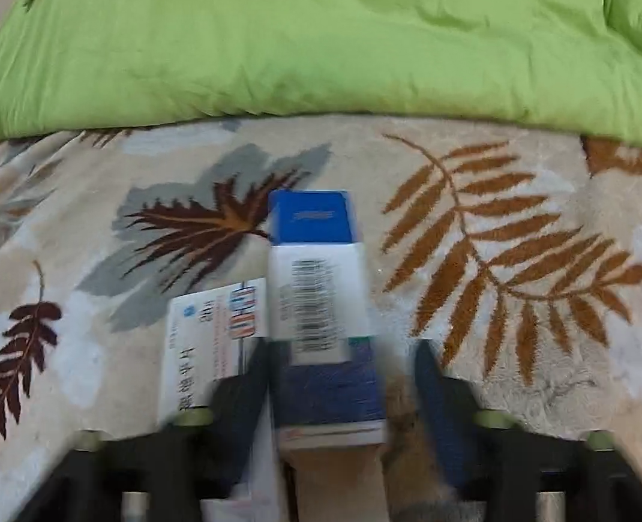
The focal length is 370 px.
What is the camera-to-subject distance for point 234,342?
0.461 feet

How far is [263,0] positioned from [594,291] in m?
0.307

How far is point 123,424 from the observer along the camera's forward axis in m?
0.150

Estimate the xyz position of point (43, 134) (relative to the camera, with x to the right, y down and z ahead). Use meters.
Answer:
(-0.319, -0.140, 0.314)

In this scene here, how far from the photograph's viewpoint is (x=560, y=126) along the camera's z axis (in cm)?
20.1

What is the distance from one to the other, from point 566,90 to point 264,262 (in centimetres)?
22.8

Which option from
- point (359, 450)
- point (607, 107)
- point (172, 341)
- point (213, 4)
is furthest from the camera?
point (213, 4)

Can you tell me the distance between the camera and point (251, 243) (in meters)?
0.198

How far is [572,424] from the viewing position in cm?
10.5

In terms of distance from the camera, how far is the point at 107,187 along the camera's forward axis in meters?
0.255

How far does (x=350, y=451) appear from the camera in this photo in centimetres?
10.4

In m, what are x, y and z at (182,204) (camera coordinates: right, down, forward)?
(-0.091, -0.036, 0.229)

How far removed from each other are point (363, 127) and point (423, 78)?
0.177ft

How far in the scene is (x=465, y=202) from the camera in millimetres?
189

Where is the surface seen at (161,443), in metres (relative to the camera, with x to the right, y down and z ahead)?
(-0.036, 0.040, 0.069)

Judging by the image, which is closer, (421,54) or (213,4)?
(421,54)

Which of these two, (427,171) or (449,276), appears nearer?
(449,276)

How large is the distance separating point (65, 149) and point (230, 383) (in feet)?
1.126

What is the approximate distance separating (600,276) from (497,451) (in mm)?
122

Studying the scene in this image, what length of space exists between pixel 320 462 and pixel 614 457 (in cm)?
8.7

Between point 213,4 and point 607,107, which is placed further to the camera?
point 213,4

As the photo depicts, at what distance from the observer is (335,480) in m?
0.112

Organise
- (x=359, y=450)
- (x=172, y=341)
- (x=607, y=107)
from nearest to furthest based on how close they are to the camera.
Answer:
(x=359, y=450) → (x=172, y=341) → (x=607, y=107)
